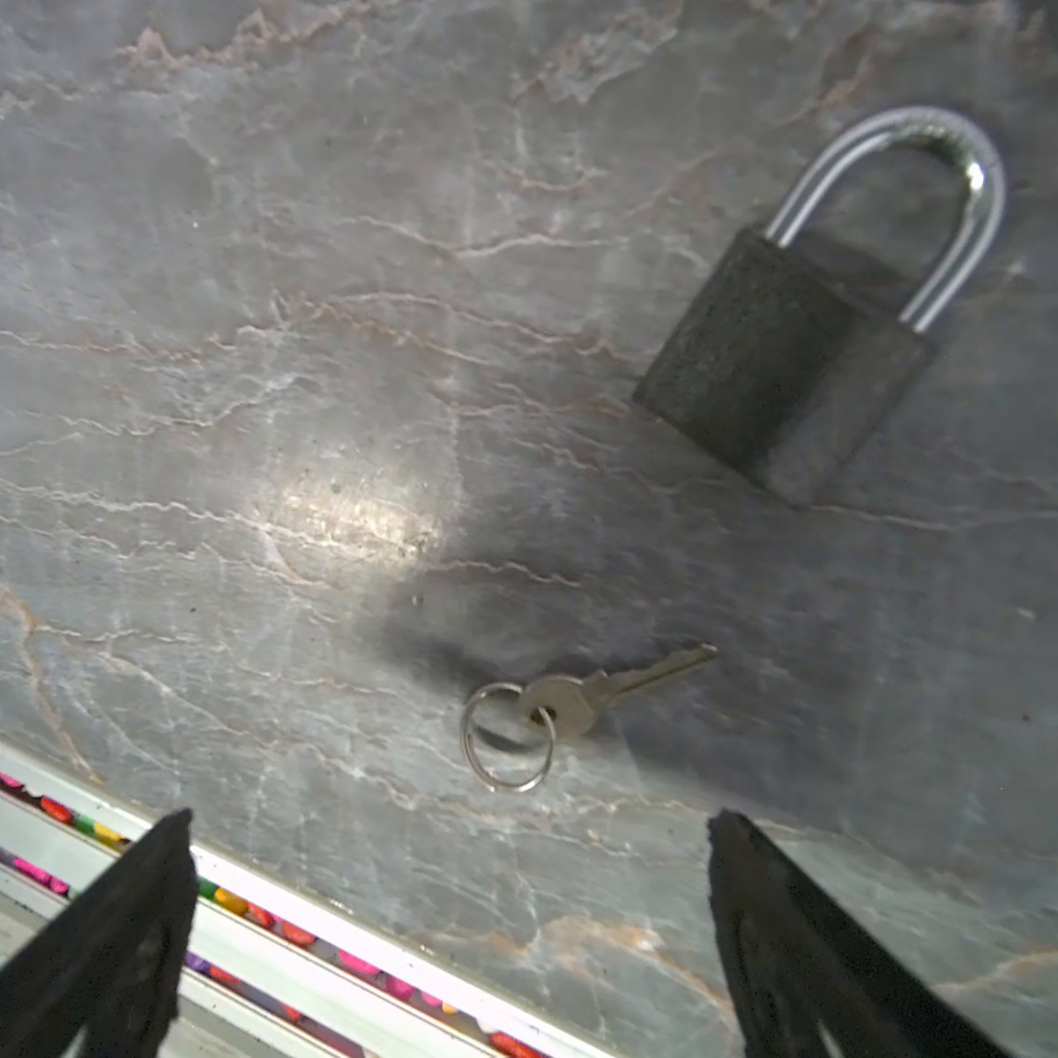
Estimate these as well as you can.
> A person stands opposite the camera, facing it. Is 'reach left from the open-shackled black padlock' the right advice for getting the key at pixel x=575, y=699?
No.
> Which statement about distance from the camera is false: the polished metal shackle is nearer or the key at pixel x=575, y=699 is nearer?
The key is nearer.
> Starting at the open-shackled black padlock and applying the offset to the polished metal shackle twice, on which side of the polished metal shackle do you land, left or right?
Right.
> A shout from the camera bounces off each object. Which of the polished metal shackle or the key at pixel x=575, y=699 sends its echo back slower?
The key.
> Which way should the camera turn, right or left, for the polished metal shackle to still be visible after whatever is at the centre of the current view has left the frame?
Right.
